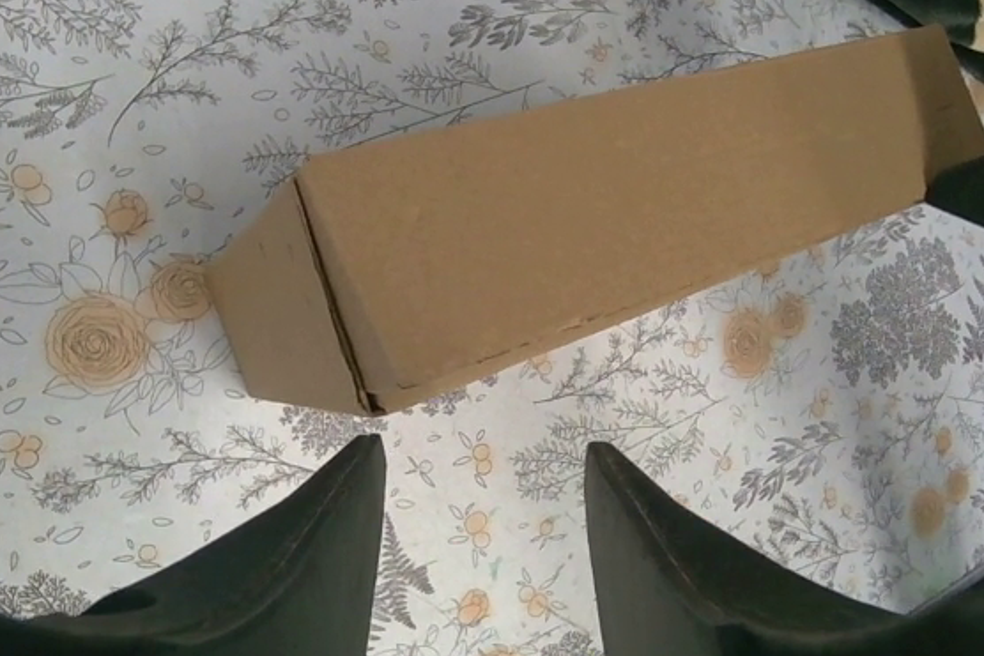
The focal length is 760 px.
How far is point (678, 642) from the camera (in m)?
0.072
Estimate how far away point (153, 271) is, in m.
0.328
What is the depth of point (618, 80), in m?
0.441
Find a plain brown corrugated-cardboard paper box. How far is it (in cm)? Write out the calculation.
Pixel: (450, 248)
Endpoints: (554, 104), (636, 313)
Apparent size = √((636 - 554)² + (313 - 104)²) = 225 px
Physical size ≈ 5.9 cm
Depth = focal length × physical size / apparent size = 760 × 5.9 / 225 = 19.9 cm
